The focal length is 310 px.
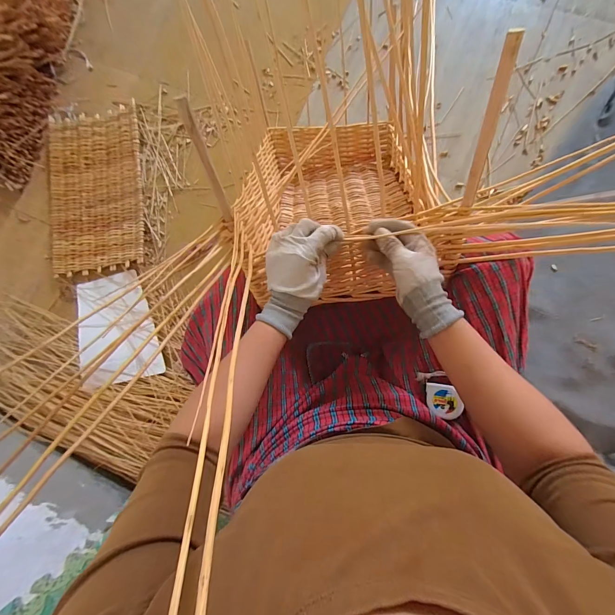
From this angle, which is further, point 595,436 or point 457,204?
point 595,436

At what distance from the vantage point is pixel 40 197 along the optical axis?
3.469 feet

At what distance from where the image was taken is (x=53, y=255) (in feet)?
3.335

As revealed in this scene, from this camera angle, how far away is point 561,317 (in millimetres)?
761

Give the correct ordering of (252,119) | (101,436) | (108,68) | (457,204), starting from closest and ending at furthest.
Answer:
1. (457,204)
2. (101,436)
3. (252,119)
4. (108,68)

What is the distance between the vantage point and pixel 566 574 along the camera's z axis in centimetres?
17.9

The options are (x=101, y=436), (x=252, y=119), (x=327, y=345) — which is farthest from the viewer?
(x=252, y=119)

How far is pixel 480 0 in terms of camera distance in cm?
93.5

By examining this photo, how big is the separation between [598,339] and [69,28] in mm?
1852

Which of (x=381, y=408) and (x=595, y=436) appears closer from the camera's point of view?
(x=381, y=408)

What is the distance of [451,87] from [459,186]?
1.002ft

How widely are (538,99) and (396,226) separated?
33.46 inches

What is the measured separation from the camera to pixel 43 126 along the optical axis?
1046 millimetres

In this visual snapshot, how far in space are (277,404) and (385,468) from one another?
0.290 m

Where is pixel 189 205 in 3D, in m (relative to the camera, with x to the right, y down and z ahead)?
(-0.388, -0.334, 1.020)

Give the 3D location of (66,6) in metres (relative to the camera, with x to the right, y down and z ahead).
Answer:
(-0.807, -1.008, 1.041)

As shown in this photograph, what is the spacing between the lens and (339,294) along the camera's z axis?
0.567 metres

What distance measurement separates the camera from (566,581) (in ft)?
0.574

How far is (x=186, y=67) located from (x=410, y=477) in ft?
4.298

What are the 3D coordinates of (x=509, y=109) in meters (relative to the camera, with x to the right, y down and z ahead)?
(0.582, -0.570, 0.895)

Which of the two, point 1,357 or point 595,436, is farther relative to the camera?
point 1,357

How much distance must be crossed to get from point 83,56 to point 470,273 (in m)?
1.427

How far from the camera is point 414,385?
0.500m
